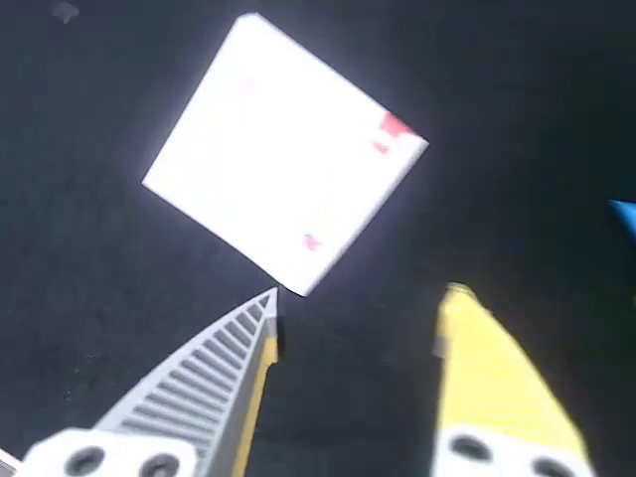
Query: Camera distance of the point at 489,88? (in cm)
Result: 20.9 cm or so.
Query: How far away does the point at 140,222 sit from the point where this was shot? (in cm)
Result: The depth is 23.3 cm.
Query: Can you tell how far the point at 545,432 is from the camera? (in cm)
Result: Approximately 7.9 cm.
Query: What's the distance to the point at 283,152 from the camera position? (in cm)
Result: Looks like 21.8 cm.
